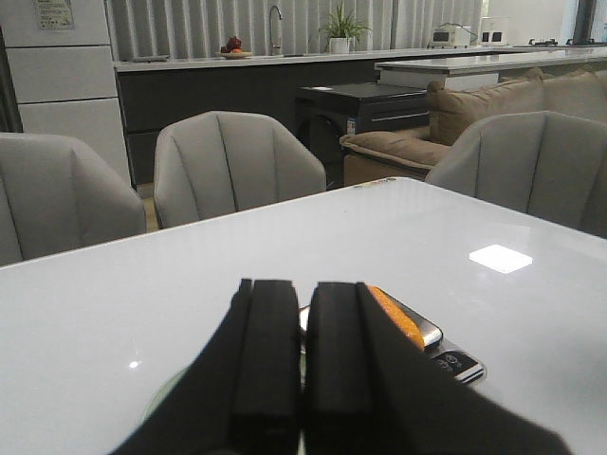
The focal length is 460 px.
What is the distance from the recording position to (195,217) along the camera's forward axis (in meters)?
1.221

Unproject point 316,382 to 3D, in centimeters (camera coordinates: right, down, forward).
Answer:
(0.2, 3.1, 8.3)

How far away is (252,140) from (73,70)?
208.9 cm

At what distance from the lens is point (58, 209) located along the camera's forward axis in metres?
1.059

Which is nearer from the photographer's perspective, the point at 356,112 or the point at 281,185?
the point at 281,185

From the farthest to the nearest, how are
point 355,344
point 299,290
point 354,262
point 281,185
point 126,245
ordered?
point 281,185 → point 126,245 → point 354,262 → point 299,290 → point 355,344

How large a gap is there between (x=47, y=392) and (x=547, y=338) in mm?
580

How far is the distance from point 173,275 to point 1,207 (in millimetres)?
533

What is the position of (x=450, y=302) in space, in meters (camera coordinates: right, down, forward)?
(0.204, 0.135, 0.653)

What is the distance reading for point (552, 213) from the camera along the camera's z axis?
3.894 feet

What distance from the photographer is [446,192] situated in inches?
43.21

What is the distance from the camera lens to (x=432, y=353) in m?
0.518

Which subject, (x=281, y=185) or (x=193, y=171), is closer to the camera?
(x=193, y=171)

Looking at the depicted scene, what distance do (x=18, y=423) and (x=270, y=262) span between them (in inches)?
16.15

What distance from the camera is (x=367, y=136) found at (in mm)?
2008

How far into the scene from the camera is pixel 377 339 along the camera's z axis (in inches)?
3.46

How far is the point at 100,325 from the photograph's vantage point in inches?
24.52

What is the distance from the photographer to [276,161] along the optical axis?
1.318m

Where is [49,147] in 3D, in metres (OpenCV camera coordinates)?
(-0.575, -0.134, 1.060)

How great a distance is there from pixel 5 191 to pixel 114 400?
73.9cm

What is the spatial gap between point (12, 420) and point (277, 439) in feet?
1.707

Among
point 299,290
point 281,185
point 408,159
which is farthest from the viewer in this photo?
point 408,159

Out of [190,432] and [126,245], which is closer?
[190,432]
